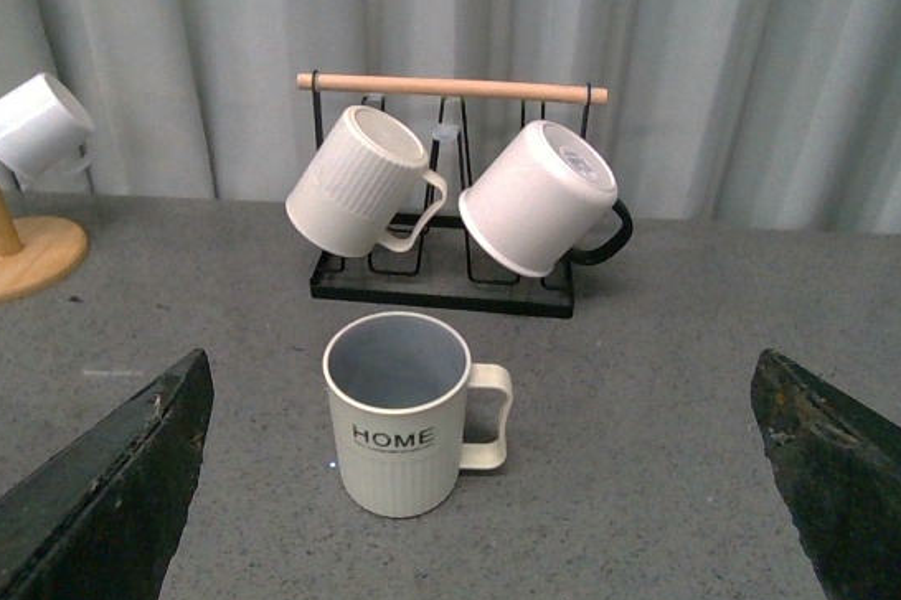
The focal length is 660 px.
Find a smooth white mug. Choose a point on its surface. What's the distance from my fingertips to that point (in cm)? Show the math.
Where the fingertips would meet: at (466, 366), depth ≈ 10.0 cm
Smooth white mug: at (548, 187), depth ≈ 46.2 cm
Forward = object depth - fingertip depth = 46.2 - 10.0 = 36.2 cm
Right of the fingertips ≈ 8.6 cm
Down from the fingertips ≈ -4.5 cm
Total distance = √(forward² + right² + down²) = √(36.2² + 8.6² + (-4.5)²) = 37.5 cm
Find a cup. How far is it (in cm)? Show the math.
Location: (401, 371)
Edge pixels: (406, 312), (438, 504)
Apparent span = √((438 - 406)² + (504 - 312)²) = 195 px
True span ≈ 11.5 cm
Distance = focal length · true span / apparent span = 660 · 11.5 / 195 = 38.9 cm
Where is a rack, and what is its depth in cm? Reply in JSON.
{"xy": [444, 272], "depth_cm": 59.8}
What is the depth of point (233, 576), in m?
0.36
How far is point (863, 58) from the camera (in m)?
0.59
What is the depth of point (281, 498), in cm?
40.0
